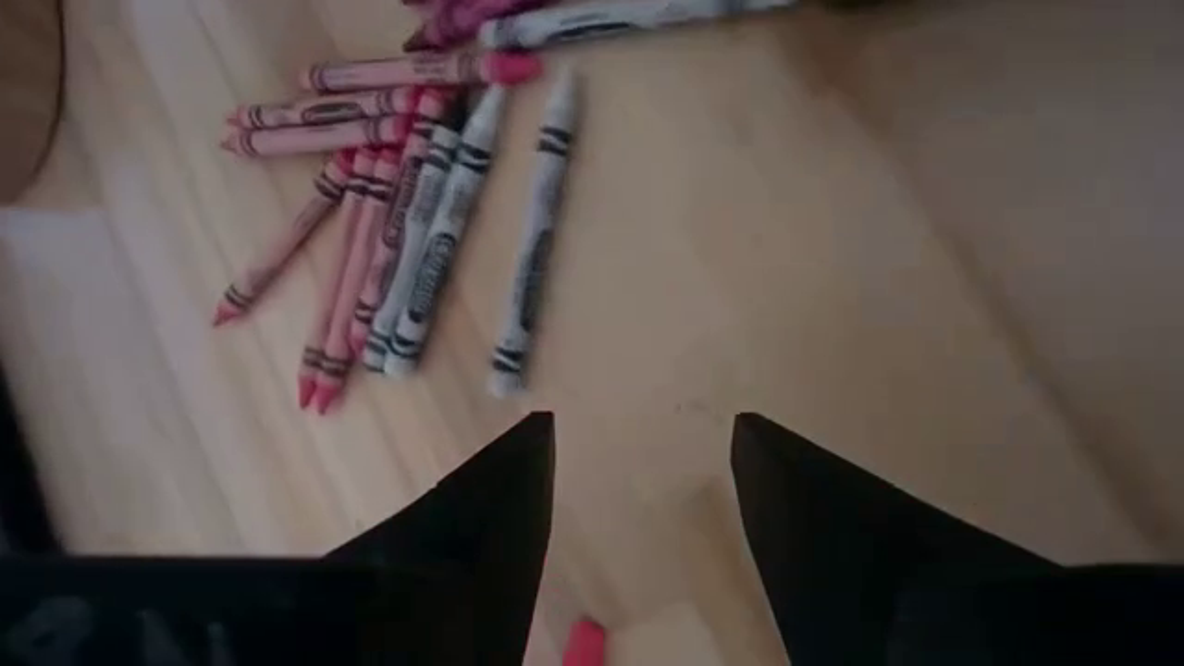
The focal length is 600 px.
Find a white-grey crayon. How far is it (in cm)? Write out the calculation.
Pixel: (437, 163)
Edges: (369, 369), (449, 128)
Span in pixels = √((449 - 369)² + (369 - 128)²) = 254 px
Actual span ≈ 8.0 cm
Depth = focal length · actual span / span in pixels = 600 · 8.0 / 254 = 18.9 cm
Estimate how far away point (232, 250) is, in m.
0.23
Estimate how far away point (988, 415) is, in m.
0.12
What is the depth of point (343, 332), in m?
0.20
